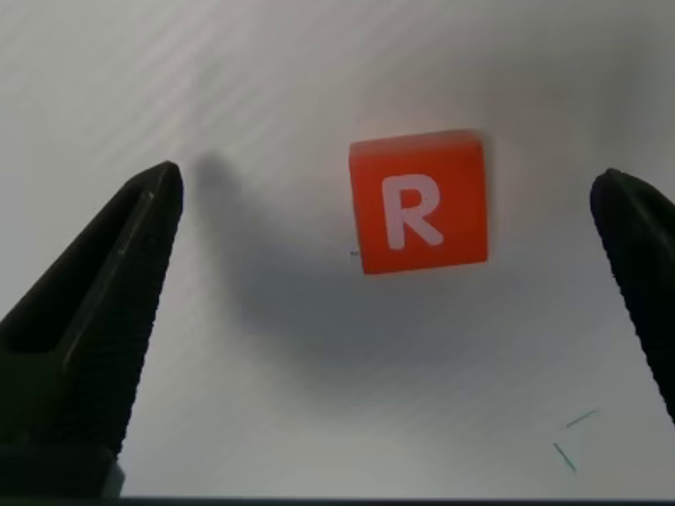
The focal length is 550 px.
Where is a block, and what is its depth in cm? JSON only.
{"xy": [420, 171], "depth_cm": 12.0}
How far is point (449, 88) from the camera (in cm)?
12.9
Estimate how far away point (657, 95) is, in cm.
12.9
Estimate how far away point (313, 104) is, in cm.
13.2
